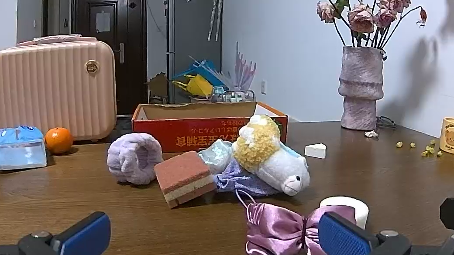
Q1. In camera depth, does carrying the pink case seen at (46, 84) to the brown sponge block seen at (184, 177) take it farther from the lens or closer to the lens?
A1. closer

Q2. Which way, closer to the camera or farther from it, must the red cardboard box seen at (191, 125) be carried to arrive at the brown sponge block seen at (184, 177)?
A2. closer

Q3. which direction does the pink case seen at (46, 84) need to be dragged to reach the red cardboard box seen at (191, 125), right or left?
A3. right

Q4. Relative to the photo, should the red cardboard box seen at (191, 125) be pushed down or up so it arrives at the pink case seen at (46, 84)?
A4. up

